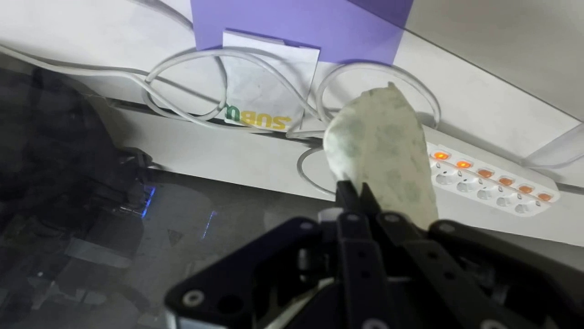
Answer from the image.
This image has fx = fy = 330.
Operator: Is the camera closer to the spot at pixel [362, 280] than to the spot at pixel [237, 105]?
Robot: yep
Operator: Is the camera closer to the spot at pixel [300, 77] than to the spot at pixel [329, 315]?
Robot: nope
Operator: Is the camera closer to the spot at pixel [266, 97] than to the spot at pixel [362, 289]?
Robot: nope
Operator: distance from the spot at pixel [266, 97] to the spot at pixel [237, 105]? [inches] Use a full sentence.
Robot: The spot at pixel [237, 105] lies at a distance from the spot at pixel [266, 97] of about 1.9 inches.
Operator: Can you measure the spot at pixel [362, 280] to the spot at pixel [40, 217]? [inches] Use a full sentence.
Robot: In the real scene, the spot at pixel [362, 280] and the spot at pixel [40, 217] are separated by 28.6 inches, point to point.
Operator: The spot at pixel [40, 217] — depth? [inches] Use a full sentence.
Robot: The depth of the spot at pixel [40, 217] is 24.5 inches.
